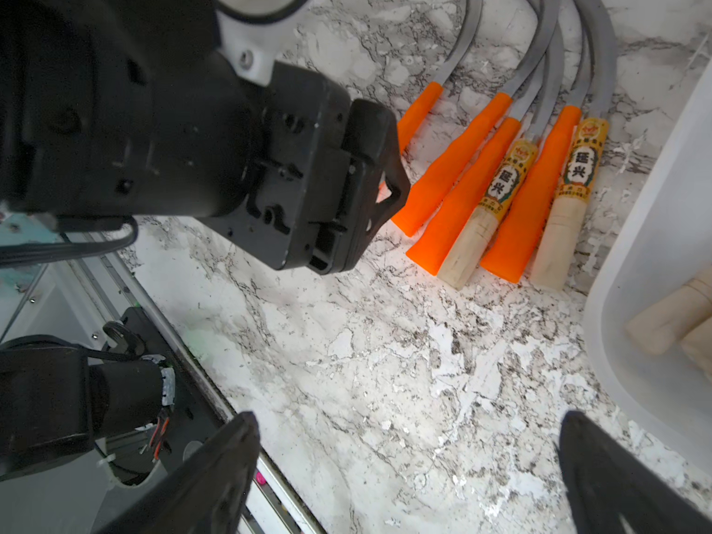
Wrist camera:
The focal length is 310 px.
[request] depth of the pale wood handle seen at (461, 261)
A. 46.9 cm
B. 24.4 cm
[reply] B
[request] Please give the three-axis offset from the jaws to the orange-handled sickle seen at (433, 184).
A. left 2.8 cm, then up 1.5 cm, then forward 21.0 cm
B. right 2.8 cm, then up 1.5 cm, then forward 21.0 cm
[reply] B
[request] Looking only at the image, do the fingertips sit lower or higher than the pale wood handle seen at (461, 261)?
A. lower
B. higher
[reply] A
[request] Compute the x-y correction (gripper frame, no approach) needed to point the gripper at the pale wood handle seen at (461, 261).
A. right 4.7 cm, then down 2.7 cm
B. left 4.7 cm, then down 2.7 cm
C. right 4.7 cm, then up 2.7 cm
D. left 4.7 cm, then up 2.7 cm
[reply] A
